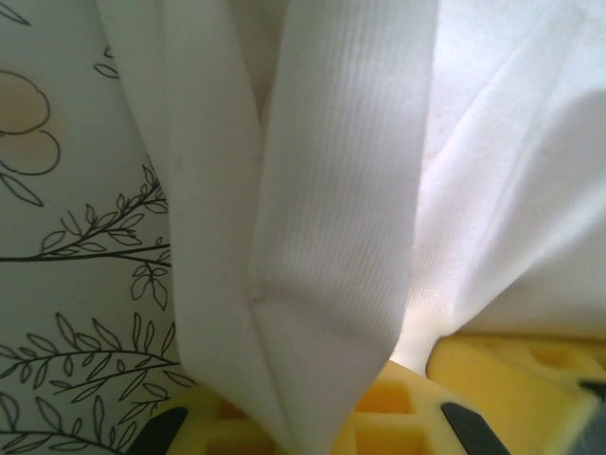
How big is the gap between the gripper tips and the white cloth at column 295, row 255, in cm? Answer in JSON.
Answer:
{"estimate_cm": 4.2}
